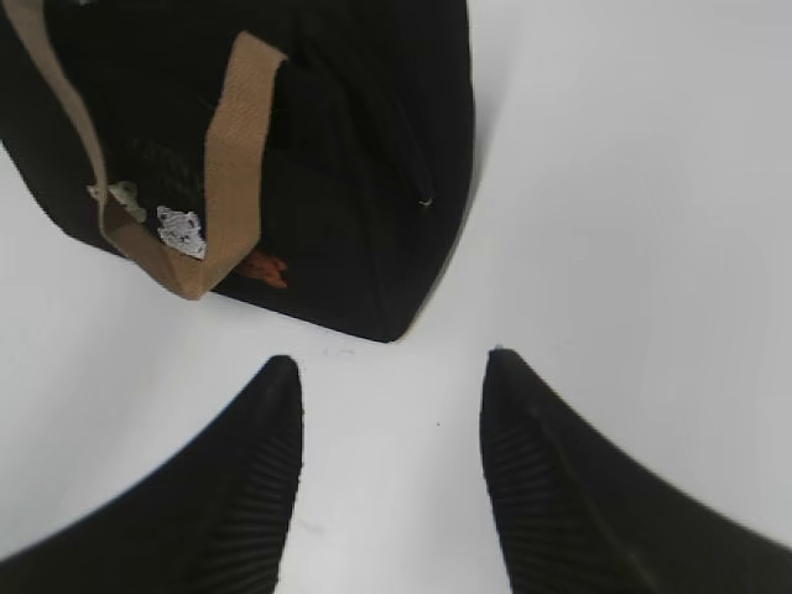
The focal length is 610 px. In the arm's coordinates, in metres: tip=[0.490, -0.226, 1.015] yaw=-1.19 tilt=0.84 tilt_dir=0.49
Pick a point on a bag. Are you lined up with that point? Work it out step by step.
Bag: at (373, 137)
Spot straight below the gripper: (436, 489)
Offset right in the image ≈ -0.017 m
Offset up in the image ≈ 0.132 m
Image right, in the arm's axes = (cos(yaw), sin(yaw)) = (cos(-1.19), sin(-1.19)) = (0.372, -0.928)
Image up, in the arm's axes = (-sin(yaw), cos(yaw)) = (0.928, 0.372)
Move = offset right × image right + offset up × image up = -0.017 × (0.372, -0.928) + 0.132 × (0.928, 0.372) = (0.116, 0.065) m
New position = tip + move = (0.490, -0.226) + (0.116, 0.065) = (0.606, -0.161) m
Length of the move = √(0.116² + 0.065²) = 0.133 m
Lined up (within 0.02 m)? 0.133 ≥ 0.02, so no
